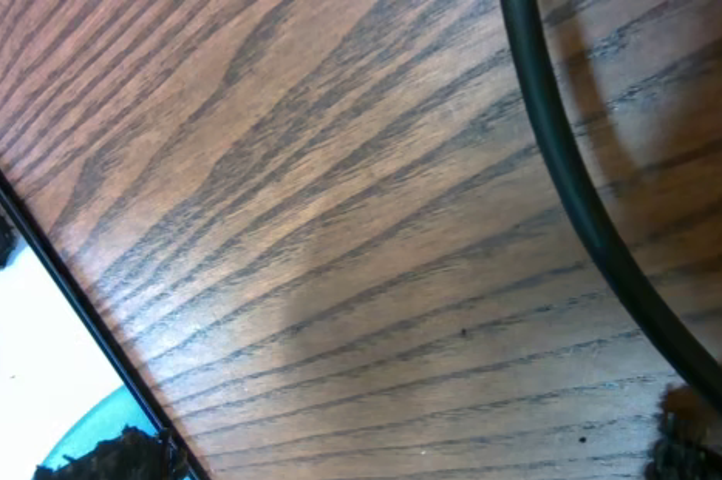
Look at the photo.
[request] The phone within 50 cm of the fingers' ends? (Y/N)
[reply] Y
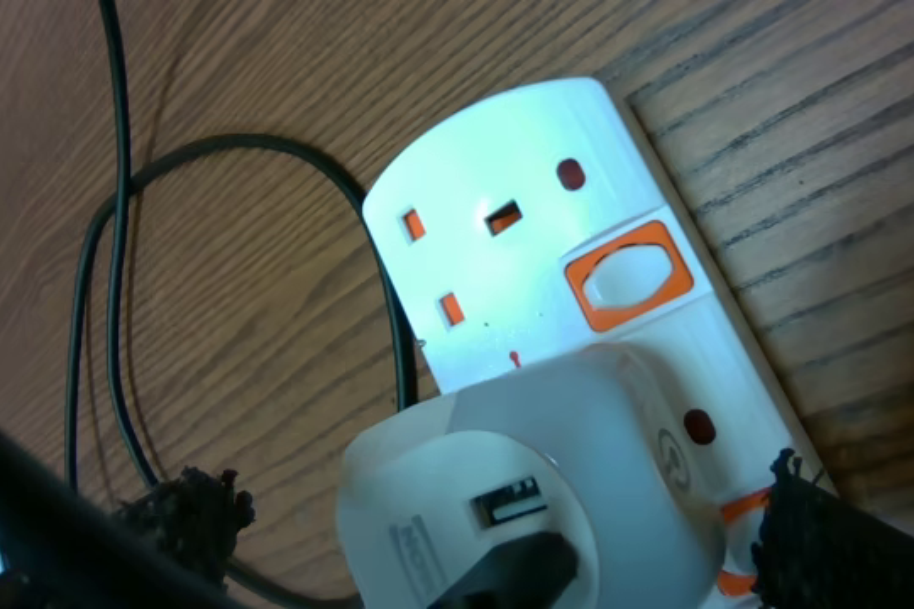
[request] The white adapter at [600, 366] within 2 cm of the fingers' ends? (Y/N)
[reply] N
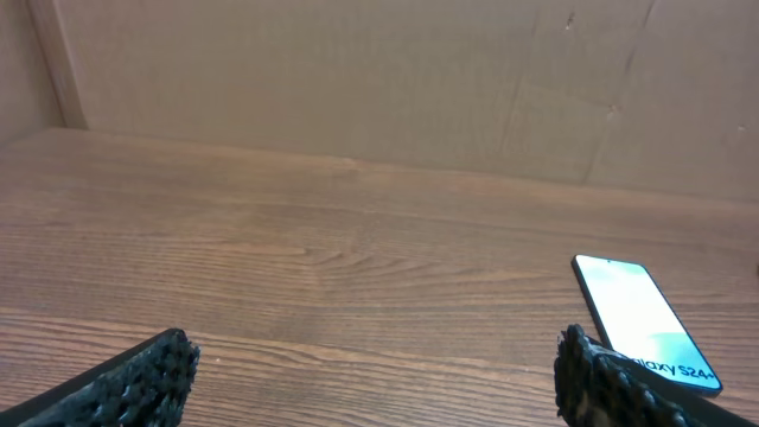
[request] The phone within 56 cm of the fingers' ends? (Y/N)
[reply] Y
